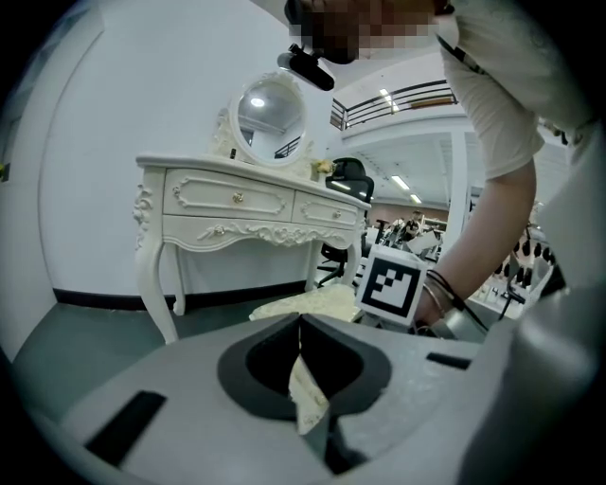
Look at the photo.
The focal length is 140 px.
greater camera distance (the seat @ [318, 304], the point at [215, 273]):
point at [215, 273]
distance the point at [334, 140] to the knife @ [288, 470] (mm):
no knife in view
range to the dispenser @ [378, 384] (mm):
not found
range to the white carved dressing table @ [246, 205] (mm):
400
